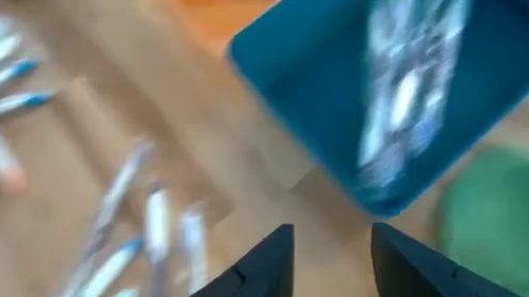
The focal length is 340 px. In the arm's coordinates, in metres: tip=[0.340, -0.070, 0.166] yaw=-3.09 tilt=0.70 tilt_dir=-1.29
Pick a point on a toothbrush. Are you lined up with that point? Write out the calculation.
Toothbrush: at (107, 275)
Spot straight below the gripper: (359, 266)
Error right in the image ≈ -0.205 m
Error up in the image ≈ -0.006 m
Image right, in the arm's axes = (cos(yaw), sin(yaw)) = (cos(-3.09), sin(-3.09)) = (-0.999, -0.052)
Image up, in the arm's axes = (-sin(yaw), cos(yaw)) = (0.052, -0.999)
Move = error right * image right + error up * image up = -0.205 * (-0.999, -0.052) + (-0.006) * (0.052, -0.999) = (0.204, 0.017) m
Goal = tip + move = (0.340, -0.070) + (0.204, 0.017) = (0.544, -0.053) m
Distance to move = sqrt(0.204^2 + 0.017^2) = 0.205 m
Lined up (within 0.02 m)? 0.205 >= 0.02, so no
